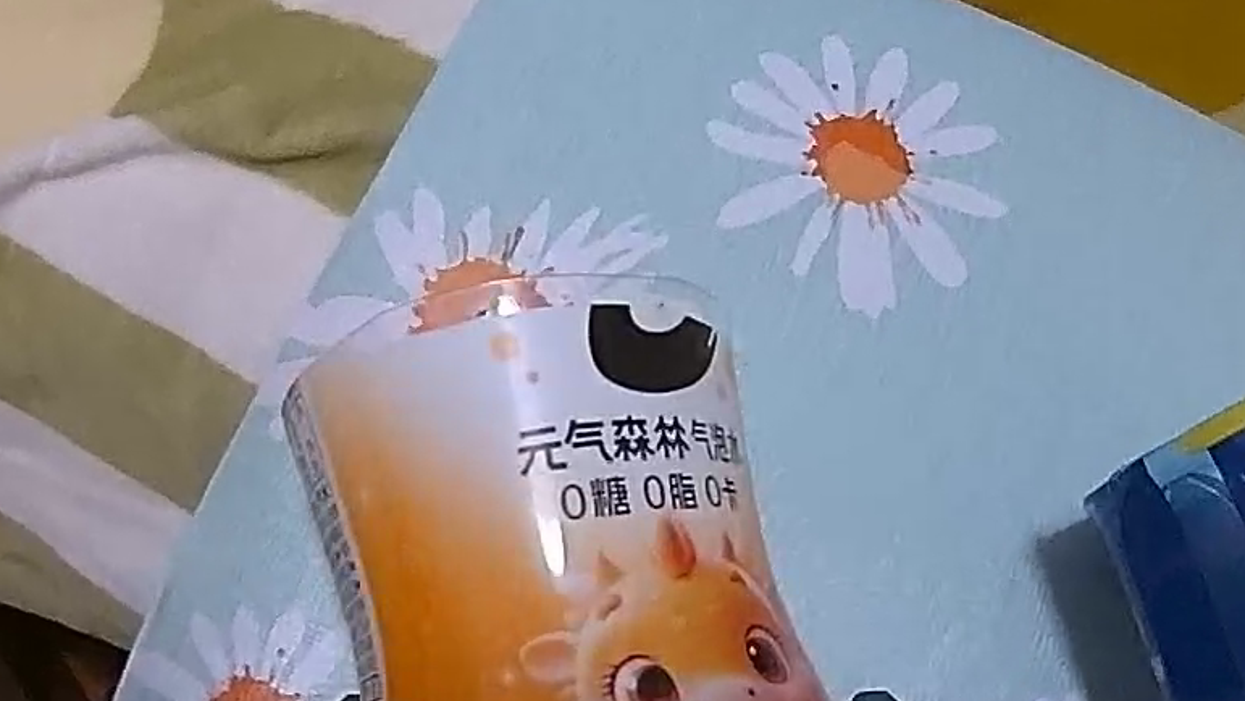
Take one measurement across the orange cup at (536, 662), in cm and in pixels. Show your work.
True size ≈ 4.5 cm
Edge pixels: (361, 698), (787, 613)
Size in the image = √((787 − 361)² + (698 − 613)²) = 434 px
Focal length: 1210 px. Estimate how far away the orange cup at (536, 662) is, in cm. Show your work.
Depth = focal length × true size / size in the image = 1210 × 4.5 / 434 = 12.5 cm
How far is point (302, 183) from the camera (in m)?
0.402
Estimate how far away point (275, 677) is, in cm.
16.9
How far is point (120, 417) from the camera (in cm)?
42.9
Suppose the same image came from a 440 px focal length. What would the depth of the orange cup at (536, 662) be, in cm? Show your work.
Depth = focal length × true size / size in the image = 440 × 4.5 / 434 = 4.6 cm
